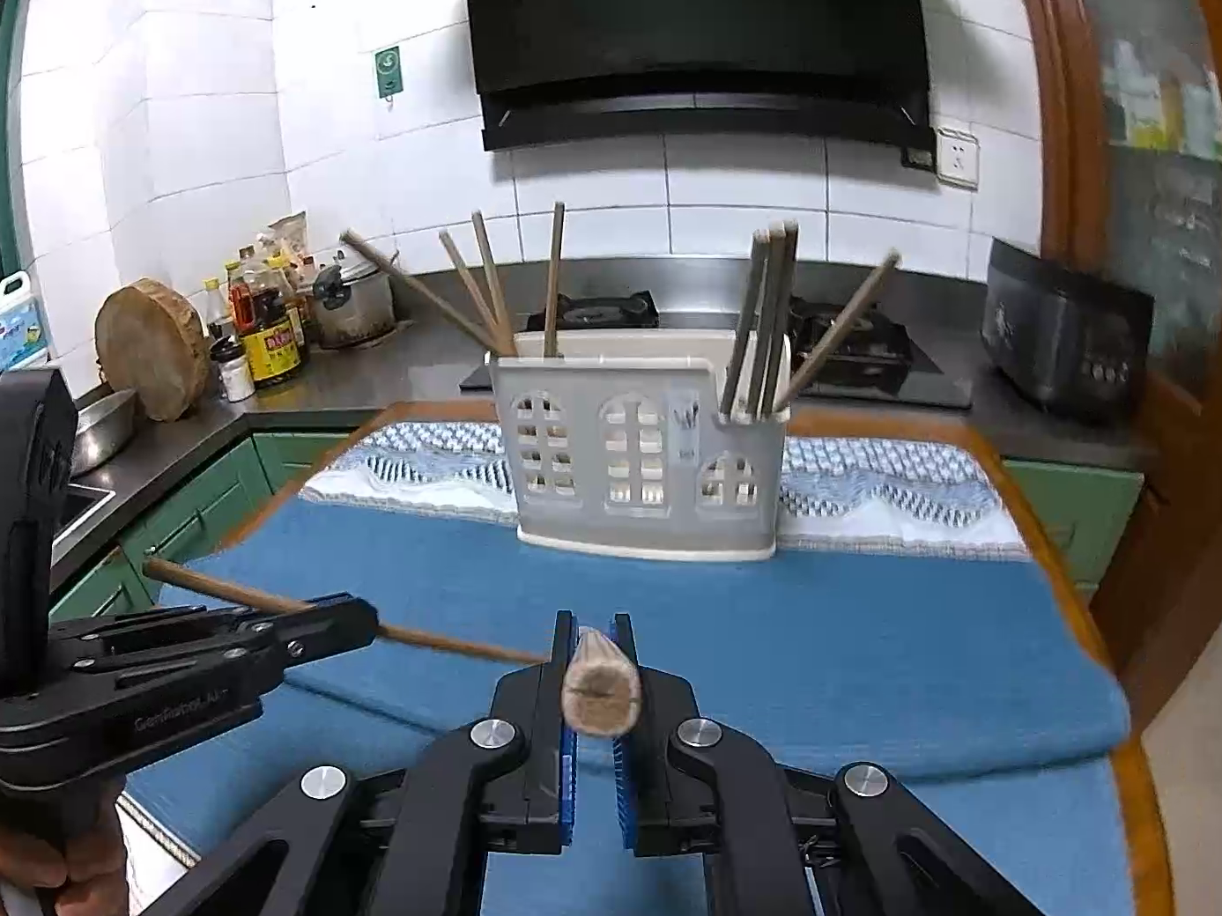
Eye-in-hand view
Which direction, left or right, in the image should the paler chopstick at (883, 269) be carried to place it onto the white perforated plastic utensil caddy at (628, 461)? left
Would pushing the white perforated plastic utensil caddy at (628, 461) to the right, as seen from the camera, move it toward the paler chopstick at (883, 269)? yes
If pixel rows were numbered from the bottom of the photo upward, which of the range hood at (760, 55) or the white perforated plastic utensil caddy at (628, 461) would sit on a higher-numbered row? the range hood
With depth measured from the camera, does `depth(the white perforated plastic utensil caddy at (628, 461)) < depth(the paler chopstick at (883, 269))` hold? no
